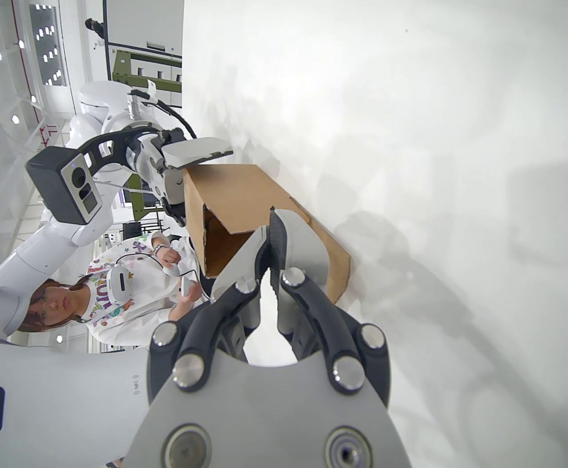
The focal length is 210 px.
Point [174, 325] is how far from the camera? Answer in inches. 2.6
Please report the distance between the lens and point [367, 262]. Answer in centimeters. 13.2
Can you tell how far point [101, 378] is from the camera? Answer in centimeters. 37.8
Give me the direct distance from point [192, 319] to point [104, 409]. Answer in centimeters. 50.8
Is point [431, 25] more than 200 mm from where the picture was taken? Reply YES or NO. NO
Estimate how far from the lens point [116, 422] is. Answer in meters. 0.338
